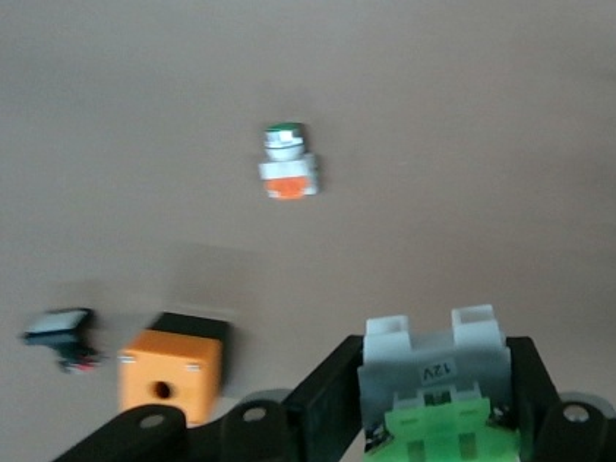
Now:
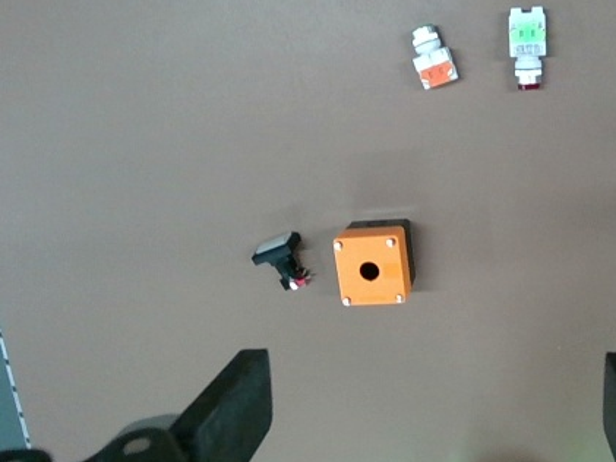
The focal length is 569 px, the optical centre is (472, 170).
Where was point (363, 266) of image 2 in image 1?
[154, 384]
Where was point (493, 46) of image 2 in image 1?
[362, 162]
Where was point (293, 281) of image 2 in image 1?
[73, 365]
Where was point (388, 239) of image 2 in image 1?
[190, 362]
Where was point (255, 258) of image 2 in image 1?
[30, 337]
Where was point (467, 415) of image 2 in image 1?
out of view
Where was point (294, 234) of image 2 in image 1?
[87, 313]
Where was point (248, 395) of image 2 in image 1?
on the gripper
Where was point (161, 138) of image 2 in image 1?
out of view
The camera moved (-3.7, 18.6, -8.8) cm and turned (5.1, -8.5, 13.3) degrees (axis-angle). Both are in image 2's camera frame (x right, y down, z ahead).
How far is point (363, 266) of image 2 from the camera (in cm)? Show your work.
In image 1: (154, 384)
Lens distortion: small
With the camera's turn undone = (154, 384) rotated by (-5.1, 8.5, -13.3) degrees = (306, 486)
Parallax in y = 486 − 266 = 220 px
Pixels from centre = 486 − 170 = 316 px
Depth = (focal length × move down − pixels from centre × move ahead) ÷ parallax = (569 × 18.6 − 316 × (-8.8)) ÷ 220 = (10583.4 − (-2780.8)) ÷ 220 = 13364.2 ÷ 220 = 60.7 cm
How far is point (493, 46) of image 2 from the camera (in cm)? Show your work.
In image 1: (362, 162)
Lens distortion: small
With the camera's turn undone = (362, 162) rotated by (-5.1, 8.5, -13.3) degrees = (454, 228)
Parallax in y = 228 − 46 = 182 px
Pixels from centre = 228 − 170 = 58 px
Depth = (focal length × move down − pixels from centre × move ahead) ÷ parallax = (569 × 18.6 − 58 × (-8.8)) ÷ 182 = (10583.4 − (-510.4)) ÷ 182 = 11093.8 ÷ 182 = 61.0 cm
